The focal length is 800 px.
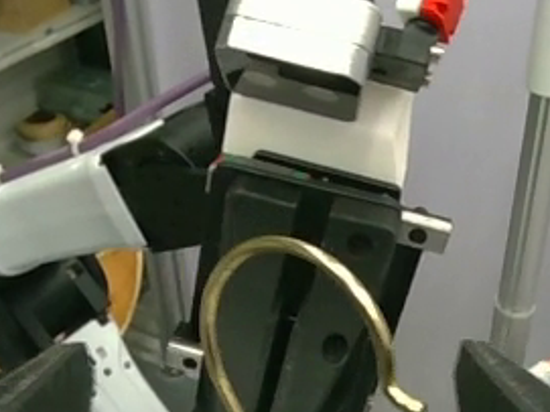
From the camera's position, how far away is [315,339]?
240 mm

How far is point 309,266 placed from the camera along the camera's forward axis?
0.804ft

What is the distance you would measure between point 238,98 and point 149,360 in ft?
2.523

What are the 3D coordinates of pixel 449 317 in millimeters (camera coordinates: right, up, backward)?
(167, -107, -751)

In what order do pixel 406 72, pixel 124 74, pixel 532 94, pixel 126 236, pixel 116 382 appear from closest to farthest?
pixel 406 72 → pixel 532 94 → pixel 126 236 → pixel 116 382 → pixel 124 74

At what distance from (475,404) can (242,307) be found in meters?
0.120

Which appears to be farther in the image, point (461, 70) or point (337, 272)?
point (461, 70)

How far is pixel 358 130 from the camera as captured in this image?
9.74 inches

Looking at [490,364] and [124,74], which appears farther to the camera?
[124,74]

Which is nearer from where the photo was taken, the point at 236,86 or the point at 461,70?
the point at 236,86

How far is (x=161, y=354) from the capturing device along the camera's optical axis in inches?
38.77

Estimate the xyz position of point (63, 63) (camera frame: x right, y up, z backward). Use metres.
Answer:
(-0.808, 0.541, -3.120)

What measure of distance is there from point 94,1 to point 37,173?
7.897 ft

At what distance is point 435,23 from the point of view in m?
0.226

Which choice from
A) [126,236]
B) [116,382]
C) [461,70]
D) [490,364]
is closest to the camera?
[490,364]

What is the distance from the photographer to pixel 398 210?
0.244 metres

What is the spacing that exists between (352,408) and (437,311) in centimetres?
49.5

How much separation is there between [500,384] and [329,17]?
0.128 meters

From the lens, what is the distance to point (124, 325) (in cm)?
96.1

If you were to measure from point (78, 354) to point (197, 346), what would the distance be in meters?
0.153

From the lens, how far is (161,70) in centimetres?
79.4

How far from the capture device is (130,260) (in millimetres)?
1011

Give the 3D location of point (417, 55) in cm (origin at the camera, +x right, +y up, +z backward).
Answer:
(3.9, 4.1, -22.1)
